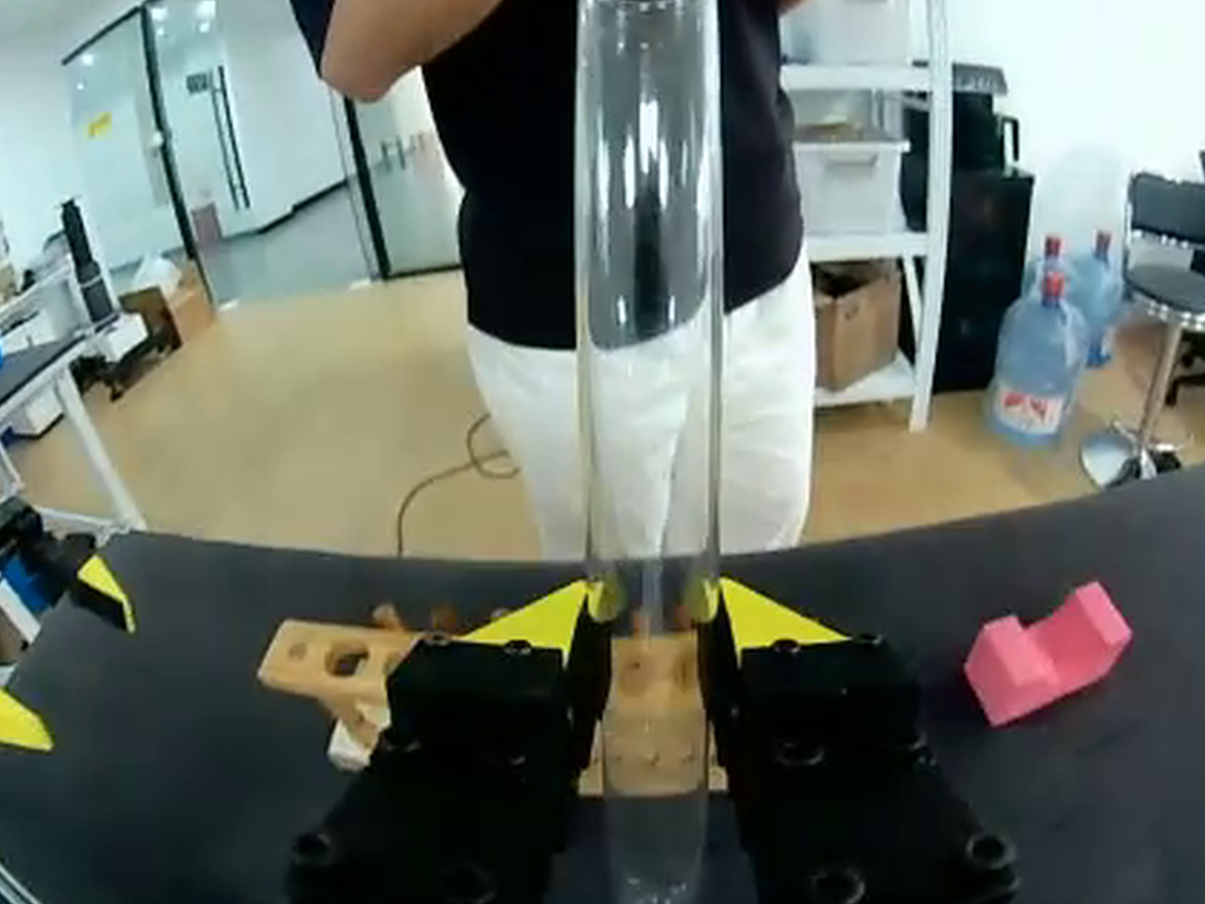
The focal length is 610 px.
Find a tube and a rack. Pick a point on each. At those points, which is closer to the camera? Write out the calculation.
Tube: at (646, 64), depth ≈ 8.6 cm
Rack: at (890, 78), depth ≈ 120.8 cm
Comparison: 8.6 < 120.8
Closer: tube
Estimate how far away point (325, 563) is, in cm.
36.6
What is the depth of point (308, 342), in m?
2.628
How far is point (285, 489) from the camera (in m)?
1.676
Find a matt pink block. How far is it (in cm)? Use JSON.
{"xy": [1025, 667], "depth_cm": 22.3}
